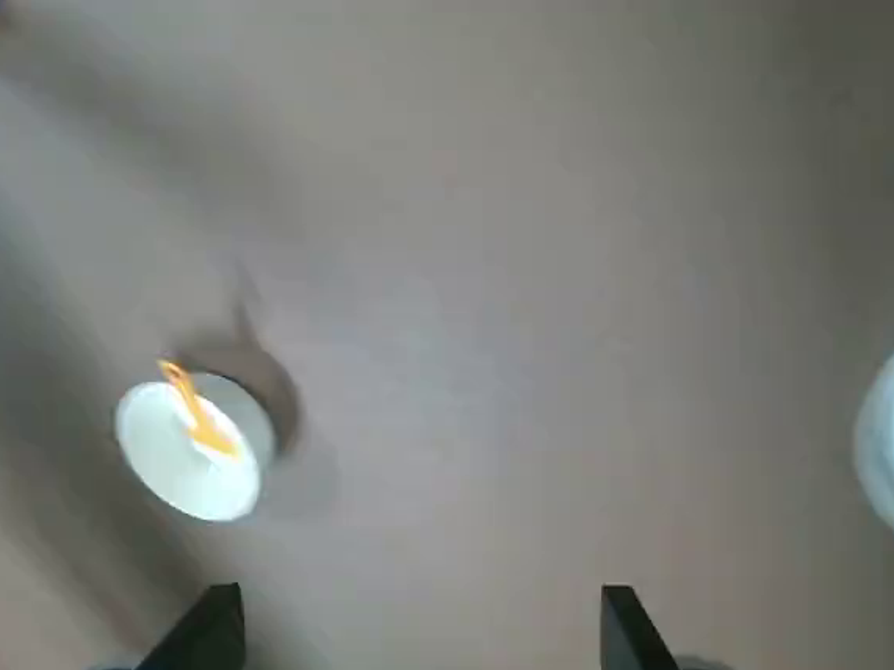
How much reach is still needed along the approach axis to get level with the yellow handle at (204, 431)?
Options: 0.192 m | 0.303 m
0.303 m

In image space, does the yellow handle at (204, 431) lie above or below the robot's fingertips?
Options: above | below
above

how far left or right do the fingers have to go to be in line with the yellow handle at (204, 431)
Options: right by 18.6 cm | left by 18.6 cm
left by 18.6 cm

